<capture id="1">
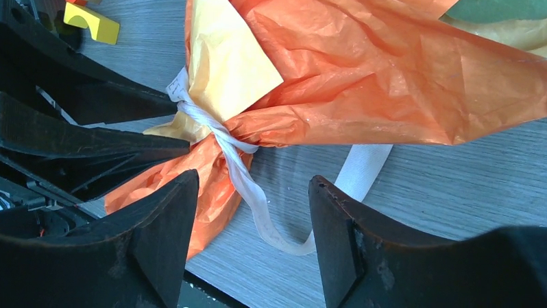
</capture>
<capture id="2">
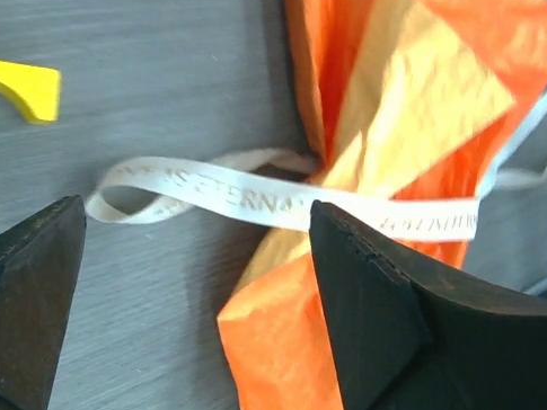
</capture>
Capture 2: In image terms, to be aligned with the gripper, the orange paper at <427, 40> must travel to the left.
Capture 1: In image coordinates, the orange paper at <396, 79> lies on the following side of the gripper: right.
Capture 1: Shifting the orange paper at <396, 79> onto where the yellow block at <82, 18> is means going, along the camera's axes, 28.4 cm to the left, 11.7 cm up and 19.5 cm forward.
